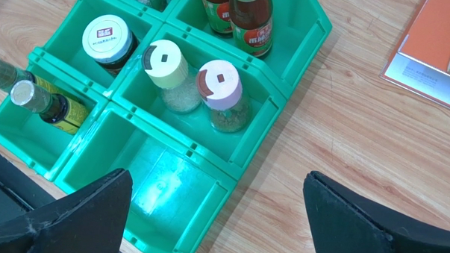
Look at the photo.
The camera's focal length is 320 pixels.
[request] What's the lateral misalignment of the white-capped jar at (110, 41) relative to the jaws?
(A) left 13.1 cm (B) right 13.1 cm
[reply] A
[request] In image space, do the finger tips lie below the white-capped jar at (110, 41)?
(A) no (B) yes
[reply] B
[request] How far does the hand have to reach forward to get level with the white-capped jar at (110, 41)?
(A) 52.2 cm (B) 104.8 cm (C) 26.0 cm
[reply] C
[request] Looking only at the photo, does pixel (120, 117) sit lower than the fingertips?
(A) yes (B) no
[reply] B
